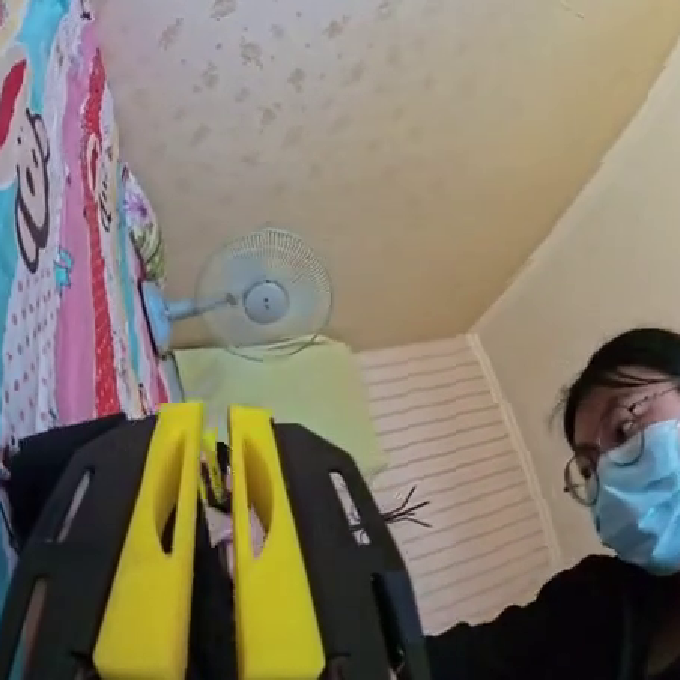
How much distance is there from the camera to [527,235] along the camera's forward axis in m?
2.655

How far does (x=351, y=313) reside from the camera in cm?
275.4

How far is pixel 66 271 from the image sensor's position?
41.5 cm

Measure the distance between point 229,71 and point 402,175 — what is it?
2.999ft

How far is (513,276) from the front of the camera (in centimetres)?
307.6

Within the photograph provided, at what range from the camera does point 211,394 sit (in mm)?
2308

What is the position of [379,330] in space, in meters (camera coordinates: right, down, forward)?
(0.286, -0.073, 3.093)

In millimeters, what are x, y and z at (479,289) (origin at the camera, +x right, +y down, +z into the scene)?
(1004, -374, 3068)

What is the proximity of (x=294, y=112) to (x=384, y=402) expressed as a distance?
7.145 ft

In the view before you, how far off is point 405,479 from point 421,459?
0.680ft

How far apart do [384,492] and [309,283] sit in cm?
180.0

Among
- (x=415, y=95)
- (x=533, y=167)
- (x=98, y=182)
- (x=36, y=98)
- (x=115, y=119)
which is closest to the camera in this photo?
(x=36, y=98)

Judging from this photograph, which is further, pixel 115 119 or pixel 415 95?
pixel 415 95

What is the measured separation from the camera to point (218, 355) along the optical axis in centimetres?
246.9

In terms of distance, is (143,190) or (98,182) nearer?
(98,182)

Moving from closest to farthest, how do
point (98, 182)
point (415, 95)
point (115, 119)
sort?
point (98, 182) < point (115, 119) < point (415, 95)

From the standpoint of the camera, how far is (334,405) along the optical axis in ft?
8.764

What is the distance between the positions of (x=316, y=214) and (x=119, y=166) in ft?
3.044

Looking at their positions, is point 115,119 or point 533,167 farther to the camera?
point 533,167

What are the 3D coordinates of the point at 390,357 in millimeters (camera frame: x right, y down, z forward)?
(393, 127, 3348)

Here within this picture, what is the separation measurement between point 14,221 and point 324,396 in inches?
96.73

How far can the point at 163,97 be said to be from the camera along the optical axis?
1.163 m

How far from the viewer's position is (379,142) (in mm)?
1676
